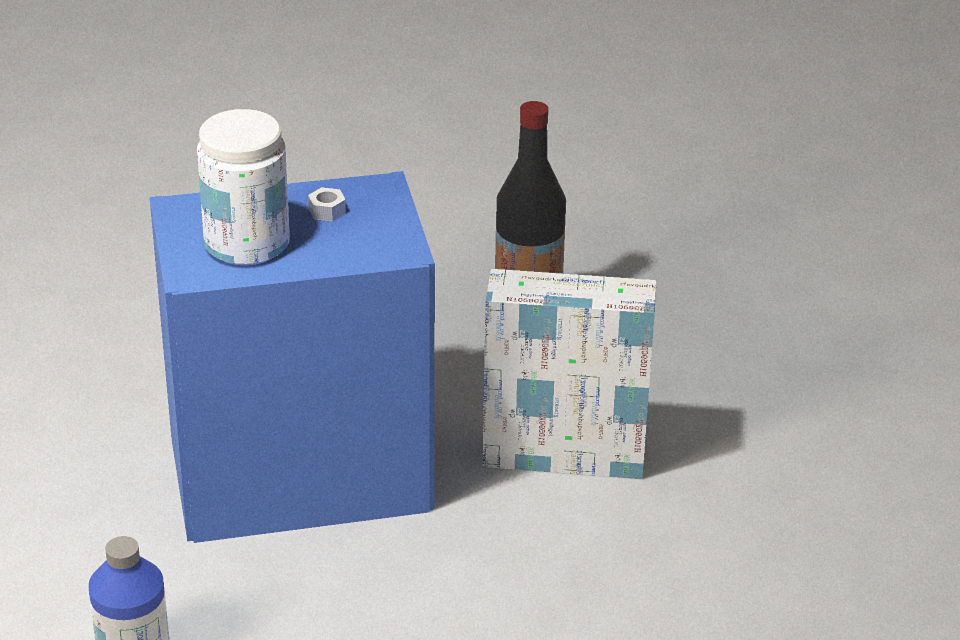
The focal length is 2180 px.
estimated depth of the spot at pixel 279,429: 2.13 metres
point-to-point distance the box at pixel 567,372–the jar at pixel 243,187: 0.41 metres
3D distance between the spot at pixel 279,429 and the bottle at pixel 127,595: 0.25 metres
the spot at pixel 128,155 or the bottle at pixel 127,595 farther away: the spot at pixel 128,155
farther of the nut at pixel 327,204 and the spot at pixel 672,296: the spot at pixel 672,296
